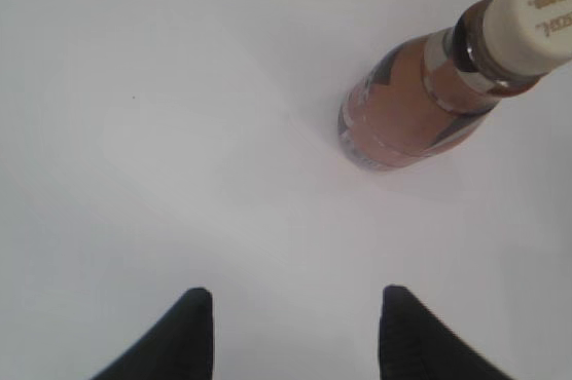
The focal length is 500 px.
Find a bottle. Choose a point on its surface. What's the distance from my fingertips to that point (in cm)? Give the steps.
Where the fingertips would meet: at (297, 324), depth ≈ 12.0 cm
Bottle: at (433, 89), depth ≈ 20.5 cm
Ahead = object depth - fingertip depth = 20.5 - 12.0 = 8.5 cm
Right of the fingertips ≈ 5.6 cm
Down from the fingertips ≈ -7.3 cm
Distance = √(ahead² + right² + down²) = √(8.5² + 5.6² + (-7.3)²) = 12.5 cm
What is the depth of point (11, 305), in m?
0.265
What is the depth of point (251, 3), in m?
0.308
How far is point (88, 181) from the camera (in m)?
0.279
